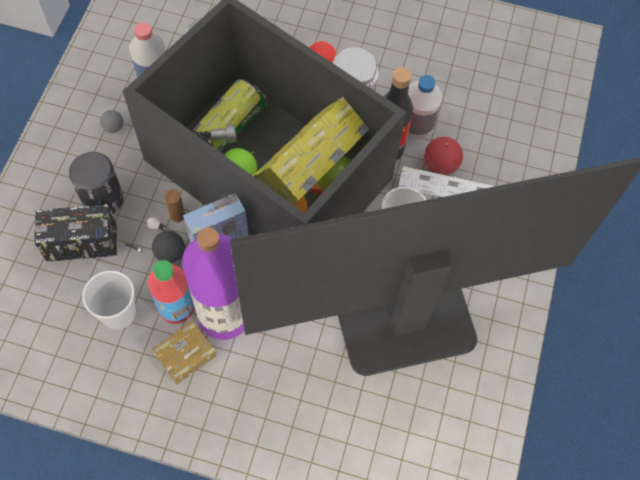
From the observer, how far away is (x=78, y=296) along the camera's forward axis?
4.820 ft

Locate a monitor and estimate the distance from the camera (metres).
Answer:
(419,263), 1.206 metres

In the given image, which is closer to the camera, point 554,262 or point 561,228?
point 561,228

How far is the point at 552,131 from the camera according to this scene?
1.64 metres

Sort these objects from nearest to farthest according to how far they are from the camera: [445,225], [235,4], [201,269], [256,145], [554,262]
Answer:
[445,225]
[201,269]
[554,262]
[235,4]
[256,145]

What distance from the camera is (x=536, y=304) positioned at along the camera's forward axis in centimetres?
148.5

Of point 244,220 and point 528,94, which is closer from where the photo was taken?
point 244,220

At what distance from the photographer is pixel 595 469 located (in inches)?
86.46

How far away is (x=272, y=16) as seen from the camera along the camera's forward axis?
5.696 feet

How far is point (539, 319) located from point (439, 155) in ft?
1.10

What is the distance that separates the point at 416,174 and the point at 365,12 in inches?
16.02

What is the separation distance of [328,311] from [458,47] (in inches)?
26.69

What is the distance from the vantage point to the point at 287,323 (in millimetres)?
1341

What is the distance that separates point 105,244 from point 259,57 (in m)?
0.43

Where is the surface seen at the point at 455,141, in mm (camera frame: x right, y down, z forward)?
(245, -178, 1554)

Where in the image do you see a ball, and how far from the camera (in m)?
(111, 121), 1.574 m

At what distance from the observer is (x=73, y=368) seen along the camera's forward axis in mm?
1415

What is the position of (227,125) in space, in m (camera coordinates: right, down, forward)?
(-0.159, -0.197, 1.478)

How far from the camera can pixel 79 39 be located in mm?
1699
